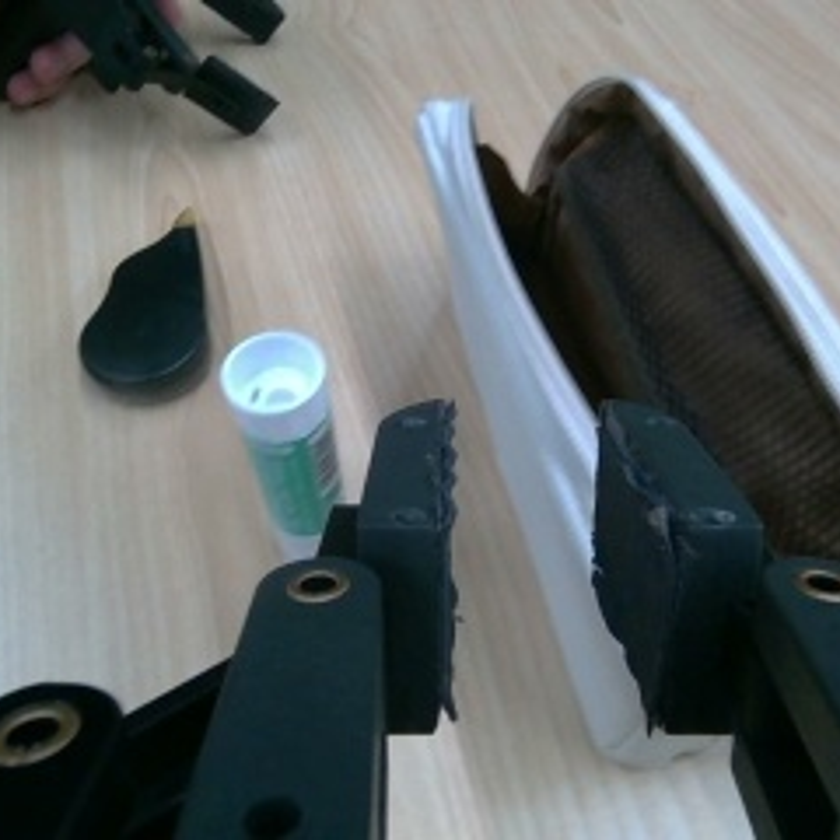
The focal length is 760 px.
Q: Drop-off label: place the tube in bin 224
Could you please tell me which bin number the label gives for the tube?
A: The label gives bin 224 for the tube.
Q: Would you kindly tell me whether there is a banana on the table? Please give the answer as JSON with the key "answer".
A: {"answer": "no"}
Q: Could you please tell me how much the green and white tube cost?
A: I'm sorry, but the photo doesn't show what the tube cost, so I can't tell.
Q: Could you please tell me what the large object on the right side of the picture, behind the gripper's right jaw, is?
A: It is an open white pouch with a dark mesh lining.
